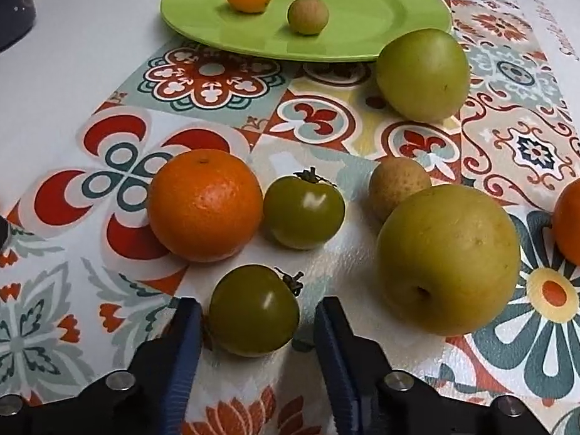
Turn the image a quarter turn counterclockwise. Which of the brownish round fruit at <308, 15> or the brown fruit at <398, 177> would then be further right?
the brown fruit
If the arm on the image's left takes whichever of the two is further left, which does it take, the brown fruit at <398, 177> or the green tomato at <253, 309>?
the green tomato
If the photo is trimmed a little at a time from the top, which of the green tomato at <253, 309> or the brown fruit at <398, 177> gets cut off first?
the brown fruit
Suppose the brownish round fruit at <308, 15> is centered in the frame; which way should the camera turn to center the brown fruit at <398, 177> instead, right or left?
right
Suppose both were swapped for identical balls at the same spots. Which ball would appear tinier, the brown fruit at <398, 177> or the brownish round fruit at <308, 15>?
the brownish round fruit
